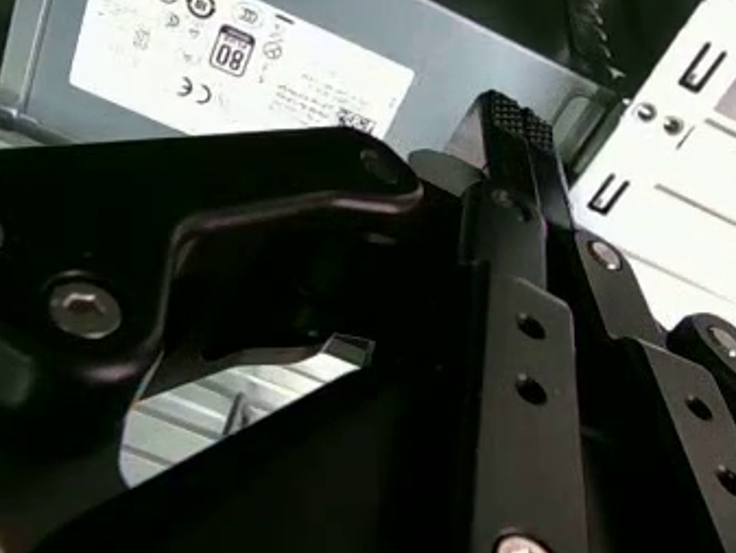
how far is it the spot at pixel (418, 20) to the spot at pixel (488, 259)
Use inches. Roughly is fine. About 4 inches.
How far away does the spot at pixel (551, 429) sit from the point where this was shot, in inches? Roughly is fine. About 3 inches.
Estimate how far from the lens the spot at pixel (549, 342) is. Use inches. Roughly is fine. About 4 inches.
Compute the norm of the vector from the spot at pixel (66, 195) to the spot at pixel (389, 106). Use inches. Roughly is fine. About 5 inches.
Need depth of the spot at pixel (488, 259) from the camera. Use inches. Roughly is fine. About 4 inches.
